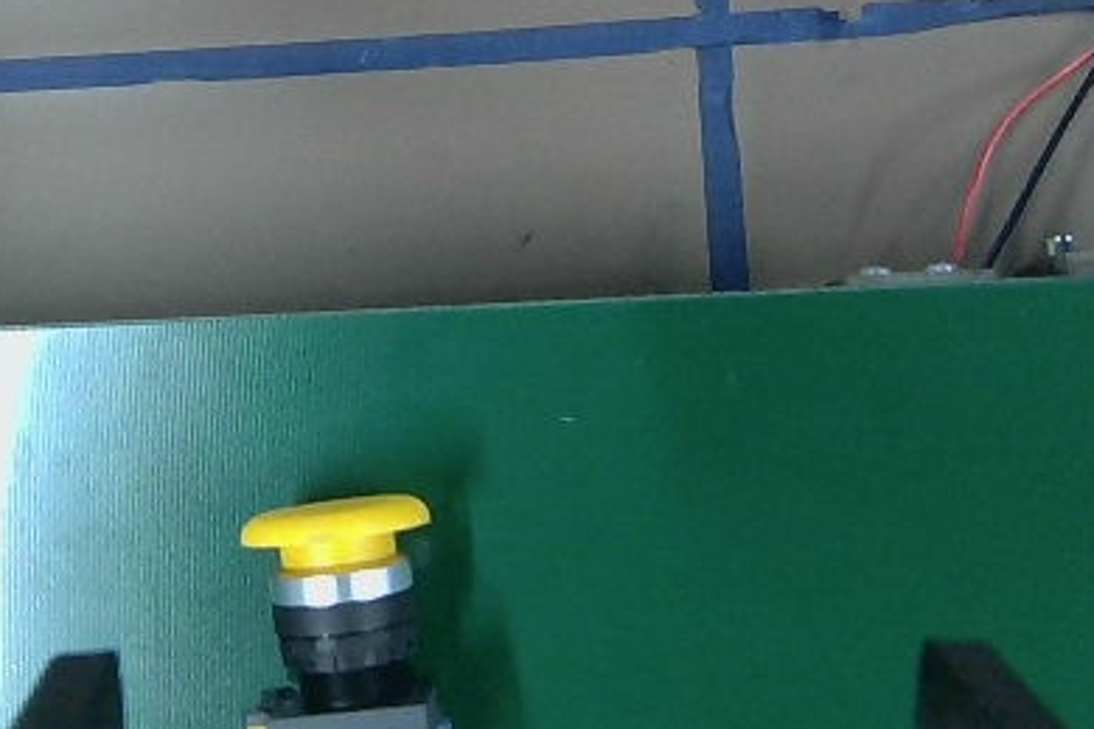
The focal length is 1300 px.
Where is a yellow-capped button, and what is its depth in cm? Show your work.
Position in the image: (349, 531)
Edges: (245, 546), (421, 526)
Size in pixels = sqrt((421 - 245)^2 + (546 - 526)^2) = 177 px
Real size: about 3.7 cm
Distance from the camera = focal length * real size / size in pixels = 1300 * 3.7 / 177 = 27.2 cm
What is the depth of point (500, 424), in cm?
28.6
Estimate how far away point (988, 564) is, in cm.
27.1
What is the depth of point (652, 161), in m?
0.37
